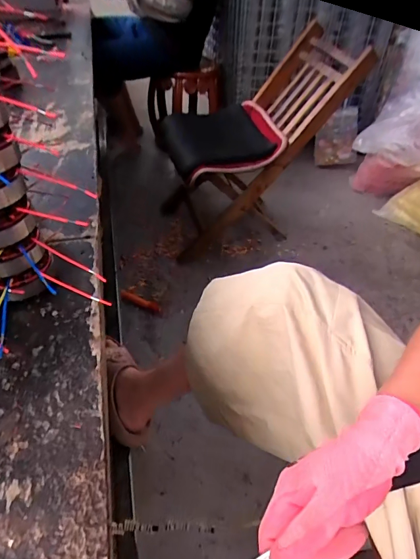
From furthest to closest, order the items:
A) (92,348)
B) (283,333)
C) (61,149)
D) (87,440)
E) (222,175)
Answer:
(222,175) → (61,149) → (283,333) → (92,348) → (87,440)

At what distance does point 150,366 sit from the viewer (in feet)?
3.450

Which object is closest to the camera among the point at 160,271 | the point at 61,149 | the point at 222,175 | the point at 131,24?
the point at 61,149

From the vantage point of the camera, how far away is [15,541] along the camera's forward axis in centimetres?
30.3

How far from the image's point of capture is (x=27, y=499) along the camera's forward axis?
324mm

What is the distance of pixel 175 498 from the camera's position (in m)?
0.819

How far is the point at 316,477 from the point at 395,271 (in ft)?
4.195

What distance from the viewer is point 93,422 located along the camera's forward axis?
14.61 inches

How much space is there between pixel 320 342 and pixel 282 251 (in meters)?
0.872

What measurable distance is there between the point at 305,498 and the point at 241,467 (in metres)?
0.665

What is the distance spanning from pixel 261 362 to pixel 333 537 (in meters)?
0.329

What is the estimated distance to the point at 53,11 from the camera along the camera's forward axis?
61.63 inches

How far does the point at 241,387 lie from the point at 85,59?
1067 mm

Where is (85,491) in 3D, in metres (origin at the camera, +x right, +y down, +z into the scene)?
(-0.107, 0.183, 0.329)

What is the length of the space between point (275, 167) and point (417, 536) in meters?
0.928

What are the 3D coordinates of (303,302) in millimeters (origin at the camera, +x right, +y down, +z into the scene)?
(127, 32, 520)

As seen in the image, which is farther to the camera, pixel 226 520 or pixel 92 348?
pixel 226 520

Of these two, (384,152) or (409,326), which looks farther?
(384,152)

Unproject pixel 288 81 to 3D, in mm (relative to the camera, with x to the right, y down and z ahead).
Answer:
(254, -643, 1239)

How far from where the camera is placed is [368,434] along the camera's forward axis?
0.284m

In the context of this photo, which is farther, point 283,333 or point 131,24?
point 131,24

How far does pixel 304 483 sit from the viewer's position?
27.1 centimetres

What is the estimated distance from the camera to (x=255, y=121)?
127.1 cm
